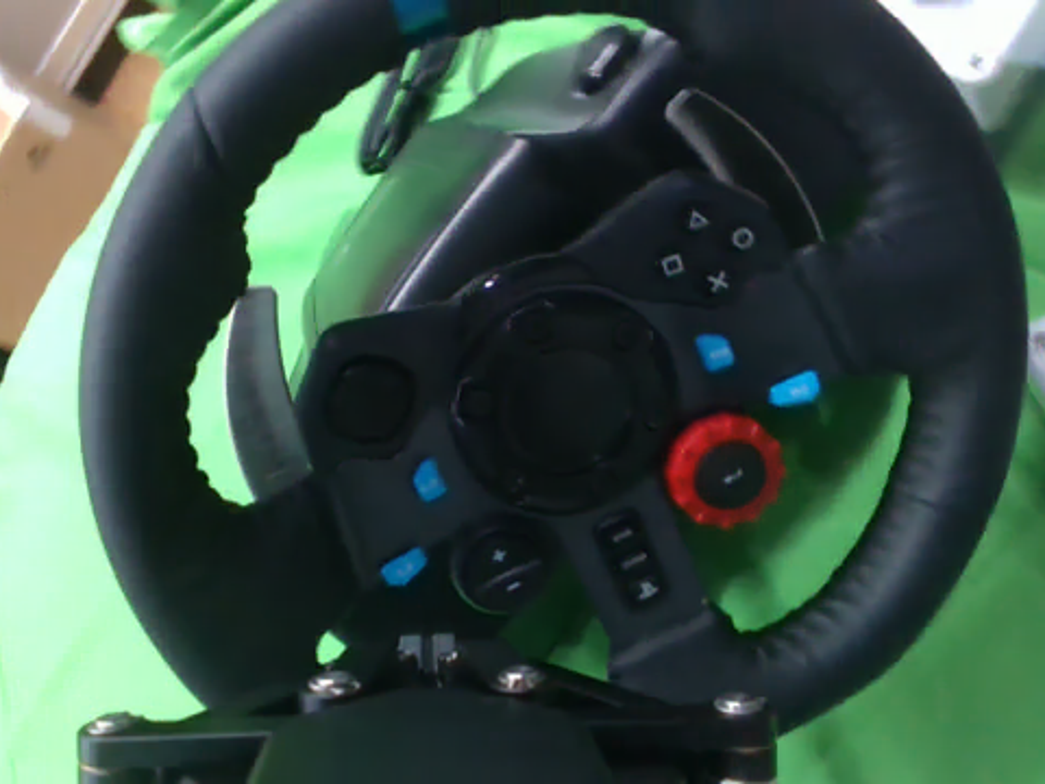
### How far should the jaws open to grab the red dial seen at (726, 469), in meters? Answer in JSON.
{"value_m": 0.035}

